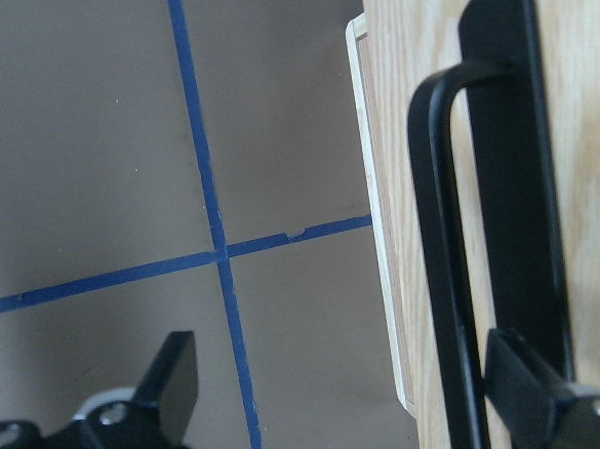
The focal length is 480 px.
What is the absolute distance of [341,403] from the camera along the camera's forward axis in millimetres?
420

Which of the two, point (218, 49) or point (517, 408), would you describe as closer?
point (517, 408)

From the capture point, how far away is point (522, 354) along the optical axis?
0.124 meters

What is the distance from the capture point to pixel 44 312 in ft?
1.089

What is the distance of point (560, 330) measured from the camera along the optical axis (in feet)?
0.509

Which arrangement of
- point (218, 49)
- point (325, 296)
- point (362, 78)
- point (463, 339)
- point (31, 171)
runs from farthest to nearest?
point (325, 296) > point (362, 78) > point (218, 49) > point (31, 171) > point (463, 339)

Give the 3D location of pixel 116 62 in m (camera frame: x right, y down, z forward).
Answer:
(-0.125, -0.111, 0.329)

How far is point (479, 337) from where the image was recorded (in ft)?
0.632

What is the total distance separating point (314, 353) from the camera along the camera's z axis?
1.330 ft

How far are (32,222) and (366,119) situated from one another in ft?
0.830

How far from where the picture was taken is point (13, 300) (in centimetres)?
32.5

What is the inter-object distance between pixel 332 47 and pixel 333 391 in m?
0.287

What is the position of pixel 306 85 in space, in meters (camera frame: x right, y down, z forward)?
(0.005, -0.109, 0.375)

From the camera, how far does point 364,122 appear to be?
385mm

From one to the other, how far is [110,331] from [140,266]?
52 millimetres

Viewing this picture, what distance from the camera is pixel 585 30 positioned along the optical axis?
13.5cm

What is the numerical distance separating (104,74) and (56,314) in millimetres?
169

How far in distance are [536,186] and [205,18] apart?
0.275 m

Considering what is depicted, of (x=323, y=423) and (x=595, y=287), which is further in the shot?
(x=323, y=423)

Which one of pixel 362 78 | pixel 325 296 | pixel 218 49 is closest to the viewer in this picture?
pixel 218 49

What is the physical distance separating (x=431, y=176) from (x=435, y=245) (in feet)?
0.067

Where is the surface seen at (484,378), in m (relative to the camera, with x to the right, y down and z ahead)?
(0.055, 0.046, 0.142)

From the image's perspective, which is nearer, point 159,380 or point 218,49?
point 159,380
